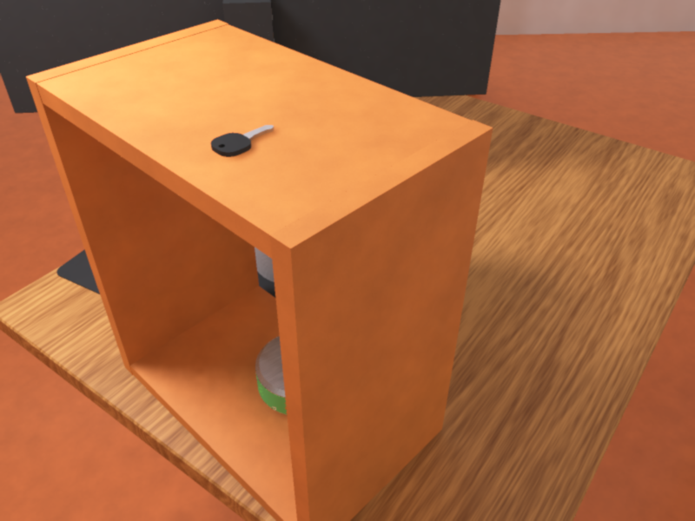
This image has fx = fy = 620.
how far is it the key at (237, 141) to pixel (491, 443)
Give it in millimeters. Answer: Roughly 384 millimeters.
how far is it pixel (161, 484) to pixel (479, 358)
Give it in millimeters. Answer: Roughly 931 millimeters.
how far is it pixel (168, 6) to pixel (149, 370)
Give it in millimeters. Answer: Roughly 424 millimeters.
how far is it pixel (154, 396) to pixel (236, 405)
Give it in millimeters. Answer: Roughly 92 millimeters.
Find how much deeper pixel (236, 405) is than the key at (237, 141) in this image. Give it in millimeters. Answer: The gap is 228 millimeters.
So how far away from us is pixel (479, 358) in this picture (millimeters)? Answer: I'd estimate 671 millimeters.
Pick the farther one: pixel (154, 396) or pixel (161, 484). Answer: Pixel (161, 484) is farther.
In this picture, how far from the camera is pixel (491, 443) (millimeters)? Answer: I'd estimate 589 millimeters.
